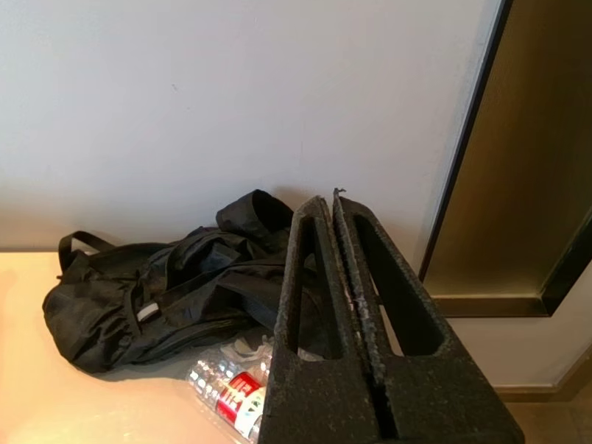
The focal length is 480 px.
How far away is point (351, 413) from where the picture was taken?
0.073 metres

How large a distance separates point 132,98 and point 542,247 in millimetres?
705

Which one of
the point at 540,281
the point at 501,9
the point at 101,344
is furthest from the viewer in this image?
the point at 540,281

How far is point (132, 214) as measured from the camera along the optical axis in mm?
751

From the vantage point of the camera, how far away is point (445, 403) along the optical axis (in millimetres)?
73

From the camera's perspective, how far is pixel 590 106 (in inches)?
24.41

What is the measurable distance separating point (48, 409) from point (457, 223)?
673mm

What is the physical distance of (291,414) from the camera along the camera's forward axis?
73mm

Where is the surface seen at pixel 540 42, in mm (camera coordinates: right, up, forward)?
(274, 202, 552)

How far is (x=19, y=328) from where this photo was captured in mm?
707

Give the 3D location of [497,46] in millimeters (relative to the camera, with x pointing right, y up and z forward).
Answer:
(222, 193, 541)

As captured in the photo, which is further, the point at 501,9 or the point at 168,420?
the point at 168,420

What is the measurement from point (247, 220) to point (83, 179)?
267mm

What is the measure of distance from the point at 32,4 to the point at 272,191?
382mm

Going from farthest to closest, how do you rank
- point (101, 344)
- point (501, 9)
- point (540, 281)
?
point (540, 281) → point (101, 344) → point (501, 9)

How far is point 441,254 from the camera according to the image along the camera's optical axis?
2.780 ft

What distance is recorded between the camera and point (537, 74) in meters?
0.583

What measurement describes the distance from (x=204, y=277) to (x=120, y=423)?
0.735 ft

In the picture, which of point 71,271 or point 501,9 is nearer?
point 501,9

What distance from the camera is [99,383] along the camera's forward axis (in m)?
0.646

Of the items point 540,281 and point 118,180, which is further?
point 540,281

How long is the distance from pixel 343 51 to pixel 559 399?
1134mm

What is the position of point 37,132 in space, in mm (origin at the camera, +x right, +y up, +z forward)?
(-359, 124, 637)
